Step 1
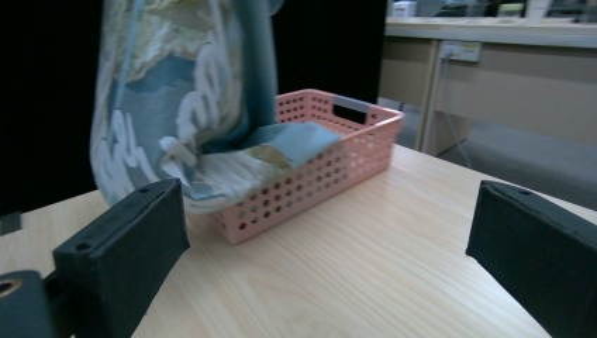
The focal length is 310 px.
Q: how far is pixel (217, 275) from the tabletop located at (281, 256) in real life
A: 0.063m
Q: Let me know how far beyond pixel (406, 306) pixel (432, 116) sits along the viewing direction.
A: 1.431m
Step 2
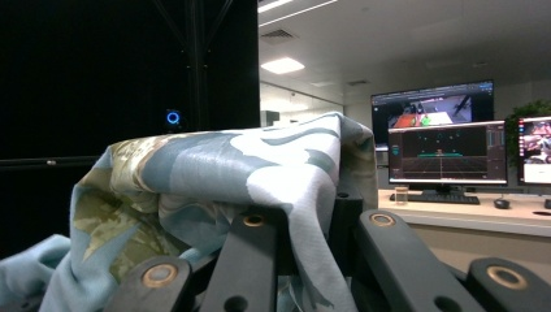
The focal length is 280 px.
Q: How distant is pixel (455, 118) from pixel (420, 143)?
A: 3.163m
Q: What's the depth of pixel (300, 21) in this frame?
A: 3.364m
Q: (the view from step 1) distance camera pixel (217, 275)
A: 0.289m
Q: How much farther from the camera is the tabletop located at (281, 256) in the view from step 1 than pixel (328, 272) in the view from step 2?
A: 0.243m
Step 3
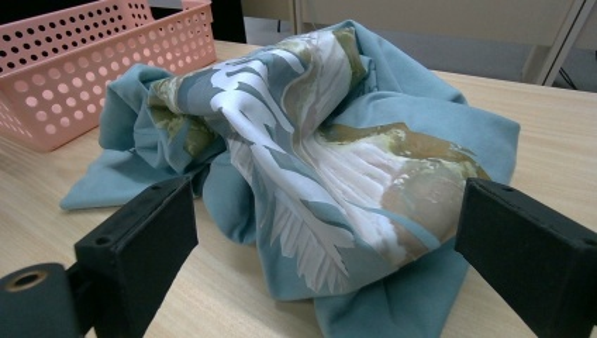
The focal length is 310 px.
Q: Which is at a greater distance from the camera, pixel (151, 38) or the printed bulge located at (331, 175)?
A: pixel (151, 38)
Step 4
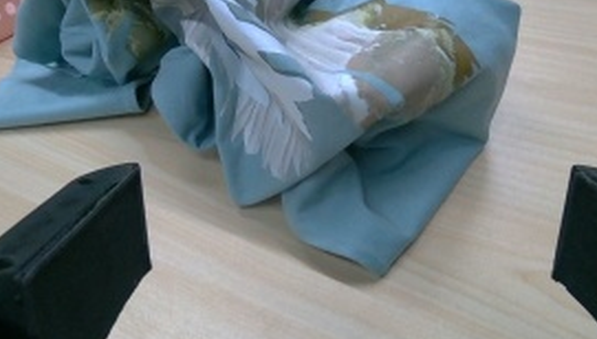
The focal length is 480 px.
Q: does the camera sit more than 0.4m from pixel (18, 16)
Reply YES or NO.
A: NO
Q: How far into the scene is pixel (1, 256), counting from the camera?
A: 0.063m
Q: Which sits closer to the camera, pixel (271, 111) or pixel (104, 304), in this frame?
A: pixel (104, 304)
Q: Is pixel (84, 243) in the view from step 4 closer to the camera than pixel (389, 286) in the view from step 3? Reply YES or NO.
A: YES
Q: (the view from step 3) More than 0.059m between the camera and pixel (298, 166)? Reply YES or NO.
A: YES
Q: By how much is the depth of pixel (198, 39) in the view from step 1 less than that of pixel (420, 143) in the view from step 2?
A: 1.571m
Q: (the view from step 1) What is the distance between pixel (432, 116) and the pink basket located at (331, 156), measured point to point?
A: 1.530m
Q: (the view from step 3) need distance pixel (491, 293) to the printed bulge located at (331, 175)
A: 0.119m
